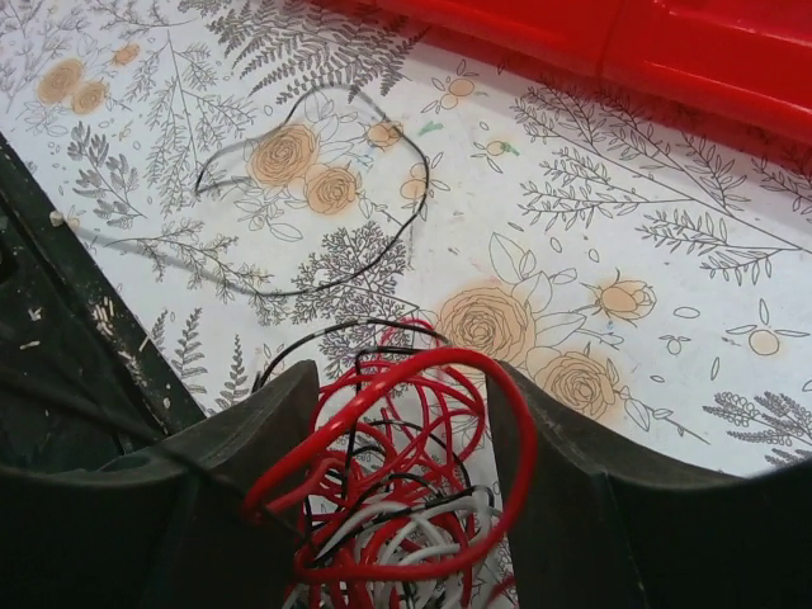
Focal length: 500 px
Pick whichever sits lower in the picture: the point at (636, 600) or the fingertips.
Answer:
the point at (636, 600)
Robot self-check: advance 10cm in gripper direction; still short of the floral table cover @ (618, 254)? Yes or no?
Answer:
no
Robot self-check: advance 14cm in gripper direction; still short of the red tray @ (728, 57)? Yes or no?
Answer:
no
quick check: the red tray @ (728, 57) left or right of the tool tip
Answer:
right
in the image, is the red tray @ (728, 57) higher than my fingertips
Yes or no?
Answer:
yes
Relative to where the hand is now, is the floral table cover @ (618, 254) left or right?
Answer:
right
